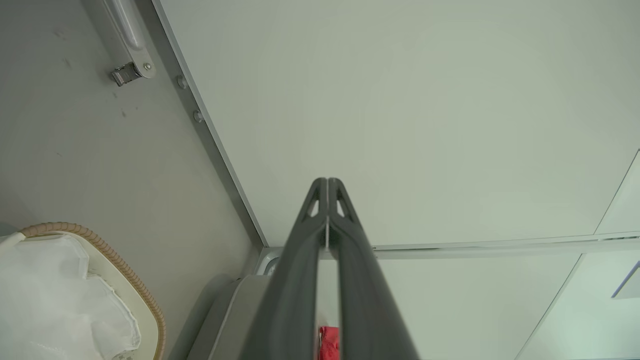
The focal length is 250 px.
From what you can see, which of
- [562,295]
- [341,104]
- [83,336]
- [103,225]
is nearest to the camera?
[83,336]

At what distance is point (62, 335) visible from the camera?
0.33 m

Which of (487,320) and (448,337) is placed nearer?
(487,320)

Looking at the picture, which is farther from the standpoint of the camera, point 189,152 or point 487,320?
point 487,320

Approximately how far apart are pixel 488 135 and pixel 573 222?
435mm

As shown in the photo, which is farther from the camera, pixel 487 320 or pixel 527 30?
pixel 487 320

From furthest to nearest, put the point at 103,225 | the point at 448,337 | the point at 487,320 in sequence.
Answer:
the point at 448,337, the point at 487,320, the point at 103,225

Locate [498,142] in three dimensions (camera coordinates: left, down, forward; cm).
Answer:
(-43.8, -7.4, 58.9)

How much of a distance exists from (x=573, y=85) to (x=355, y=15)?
0.49 meters

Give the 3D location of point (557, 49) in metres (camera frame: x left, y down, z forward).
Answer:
(-0.475, -0.246, 0.461)

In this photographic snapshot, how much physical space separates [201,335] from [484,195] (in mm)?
856

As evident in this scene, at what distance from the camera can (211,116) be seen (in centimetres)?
67.3

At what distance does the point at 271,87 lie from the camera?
60.6 cm

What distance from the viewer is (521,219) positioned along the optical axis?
2.337ft

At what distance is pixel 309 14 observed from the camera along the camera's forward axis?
509mm

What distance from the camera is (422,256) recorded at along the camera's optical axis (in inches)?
34.28

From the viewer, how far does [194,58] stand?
23.19 inches

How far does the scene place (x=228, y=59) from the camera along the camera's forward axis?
580 millimetres

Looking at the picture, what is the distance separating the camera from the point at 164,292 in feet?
1.87

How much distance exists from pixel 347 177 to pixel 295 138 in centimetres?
19.3

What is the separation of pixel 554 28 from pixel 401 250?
2.385 ft

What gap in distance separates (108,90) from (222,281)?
24.32 inches

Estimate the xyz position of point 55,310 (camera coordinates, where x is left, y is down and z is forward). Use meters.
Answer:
(0.382, 0.200, 0.323)
